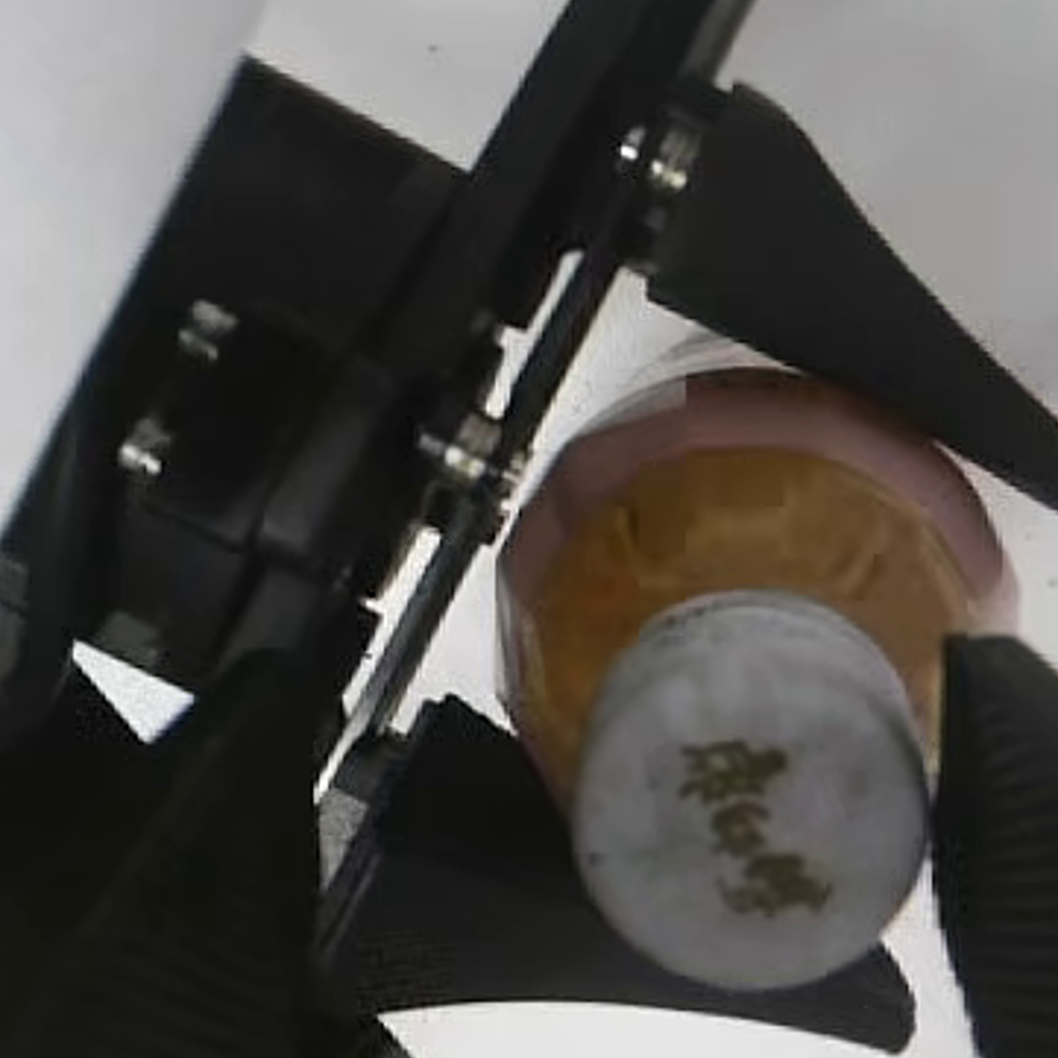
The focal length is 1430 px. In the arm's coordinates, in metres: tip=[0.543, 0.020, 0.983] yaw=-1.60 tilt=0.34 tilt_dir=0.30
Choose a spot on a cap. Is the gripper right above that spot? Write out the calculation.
Cap: at (748, 792)
Going straight down, the gripper lands at: (632, 754)
Error right in the image ≈ 0.010 m
Error up in the image ≈ 0.000 m
Image right, in the arm's axes = (cos(yaw), sin(yaw)) = (cos(-1.60), sin(-1.60)) = (-0.029, -1.000)
Image up, in the arm's axes = (-sin(yaw), cos(yaw)) = (1.000, -0.029)
Move = error right × image right + error up × image up = 0.010 × (-0.029, -1.000) + 0.000 × (1.000, -0.029) = (0.000, -0.010) m
Goal = tip + move = (0.543, 0.020) + (0.000, -0.010) = (0.543, 0.010) m
Distance to move = √(0.000² + (-0.010)²) = 0.010 m
Lined up (within 0.02 m)? 0.010 < 0.02, so yes
